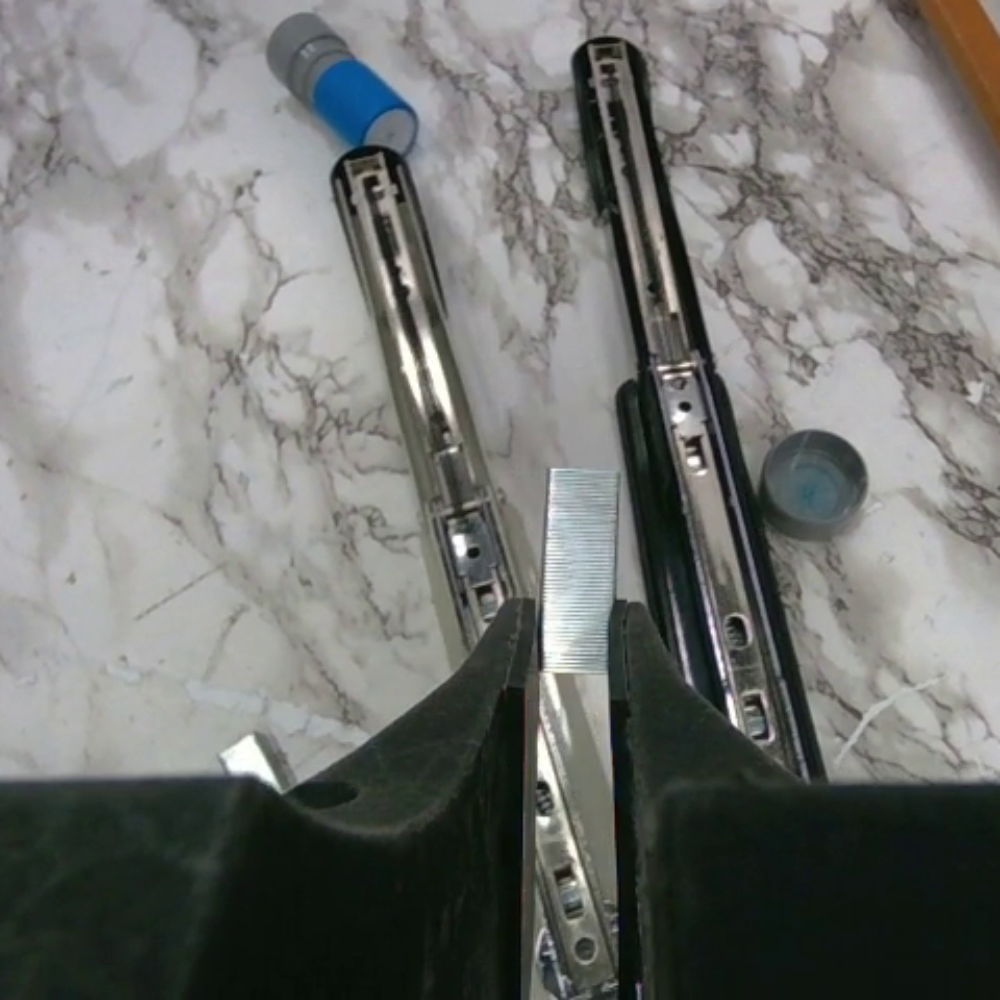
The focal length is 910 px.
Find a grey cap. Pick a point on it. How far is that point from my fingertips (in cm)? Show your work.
Where the fingertips would meet: pixel (583, 620), depth ≈ 14.9 cm
Grey cap: pixel (815, 469), depth ≈ 28.4 cm
Forward = object depth − fingertip depth = 28.4 − 14.9 = 13.5 cm
Right of the fingertips ≈ 6.8 cm
Down from the fingertips ≈ -3.0 cm
Distance = √(forward² + right² + down²) = √(13.5² + 6.8² + (-3.0)²) = 15.4 cm
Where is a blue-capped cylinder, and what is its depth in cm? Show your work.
Location: (332, 82)
Opposite edges: (318, 114), (366, 65)
Apparent size = √((366 − 318)² + (114 − 65)²) = 69 px
True size ≈ 2.5 cm
Depth = focal length × true size / apparent size = 910 × 2.5 / 69 = 33.0 cm
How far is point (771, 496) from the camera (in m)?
0.276
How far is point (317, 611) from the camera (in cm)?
28.1
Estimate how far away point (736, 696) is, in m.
0.241
